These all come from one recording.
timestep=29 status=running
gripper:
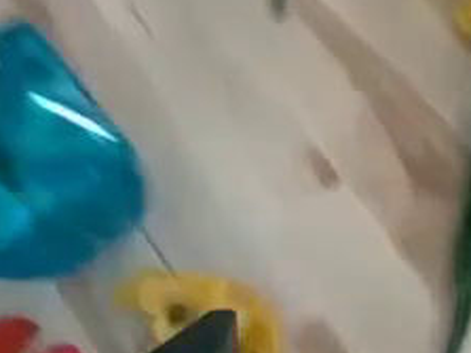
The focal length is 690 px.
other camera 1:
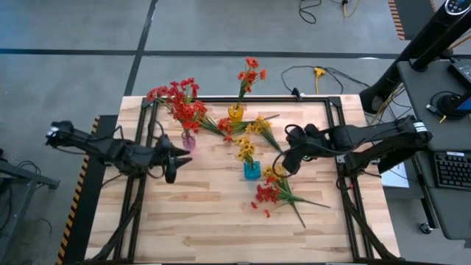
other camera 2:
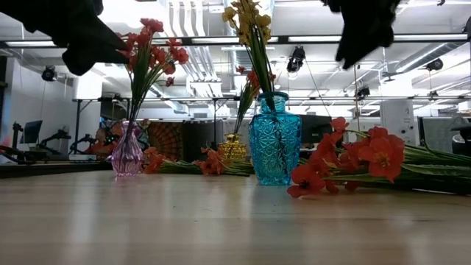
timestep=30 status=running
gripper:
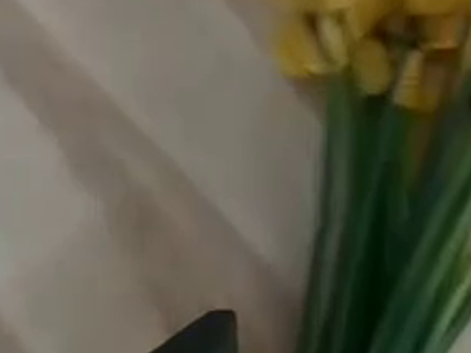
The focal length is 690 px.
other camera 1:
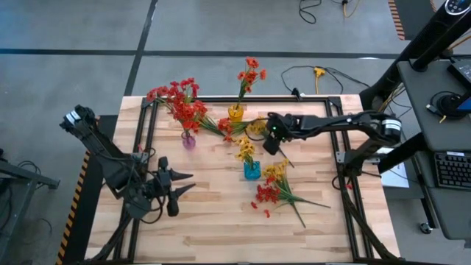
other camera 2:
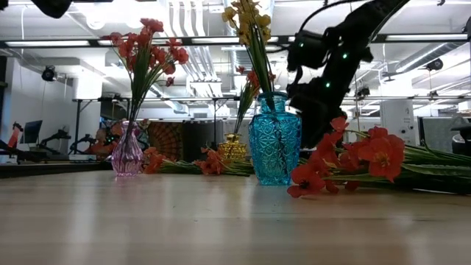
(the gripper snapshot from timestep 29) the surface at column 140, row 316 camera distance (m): 0.30
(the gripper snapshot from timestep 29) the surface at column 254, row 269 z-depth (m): 0.30
